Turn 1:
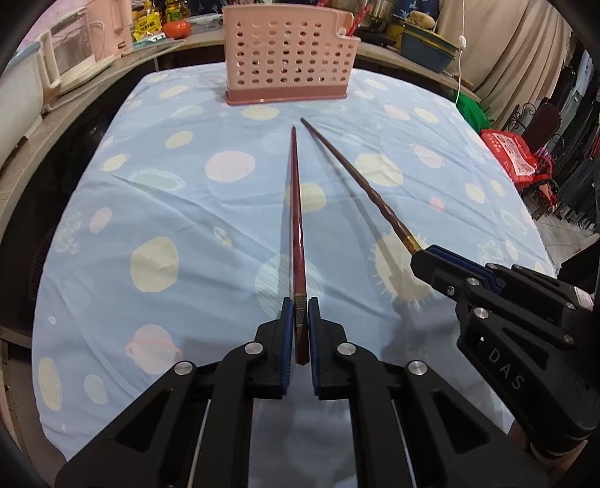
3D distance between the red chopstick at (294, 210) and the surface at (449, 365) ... 17.4 cm
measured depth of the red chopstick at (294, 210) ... 17.8 cm
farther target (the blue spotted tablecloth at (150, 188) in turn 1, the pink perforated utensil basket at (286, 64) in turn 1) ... the pink perforated utensil basket
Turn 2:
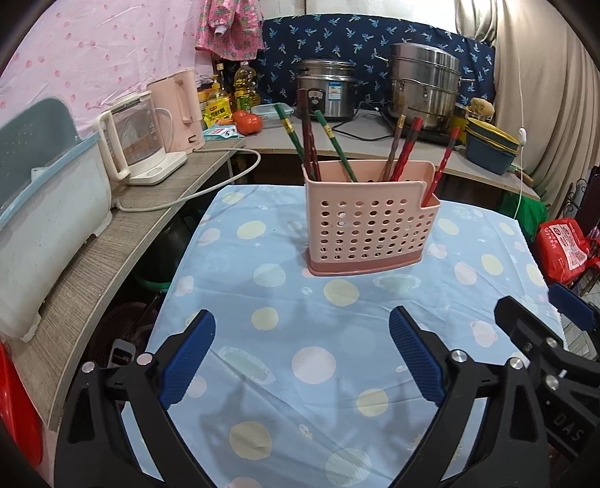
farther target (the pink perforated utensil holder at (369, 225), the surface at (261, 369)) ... the pink perforated utensil holder at (369, 225)
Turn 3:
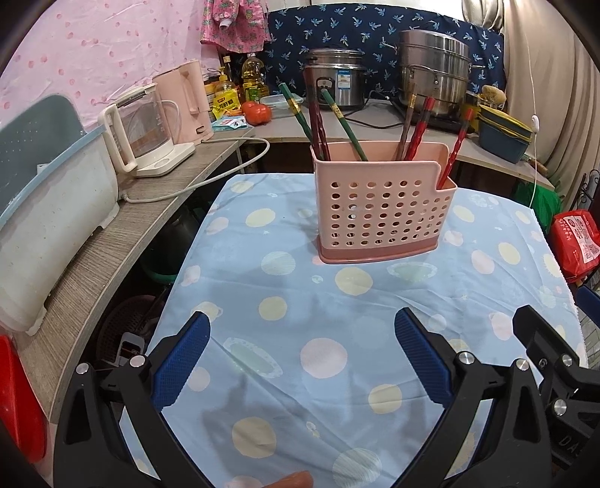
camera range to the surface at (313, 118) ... 21.6 cm
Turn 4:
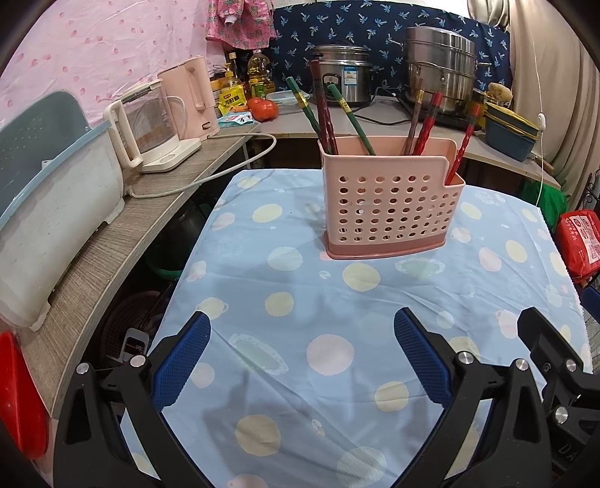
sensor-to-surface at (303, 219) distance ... 37.0 cm
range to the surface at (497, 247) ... 27.6 cm
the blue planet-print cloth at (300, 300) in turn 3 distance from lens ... 27.2 cm
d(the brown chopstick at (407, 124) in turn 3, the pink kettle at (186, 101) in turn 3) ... 53.0 cm
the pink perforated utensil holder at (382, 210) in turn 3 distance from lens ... 25.0 cm
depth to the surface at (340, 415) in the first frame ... 11.2 cm
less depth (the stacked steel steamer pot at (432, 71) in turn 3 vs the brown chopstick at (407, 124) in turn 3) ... the brown chopstick
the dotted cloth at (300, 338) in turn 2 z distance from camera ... 25.7 cm
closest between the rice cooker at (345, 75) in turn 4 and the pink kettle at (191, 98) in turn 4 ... the pink kettle
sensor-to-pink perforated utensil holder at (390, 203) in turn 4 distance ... 24.2 cm
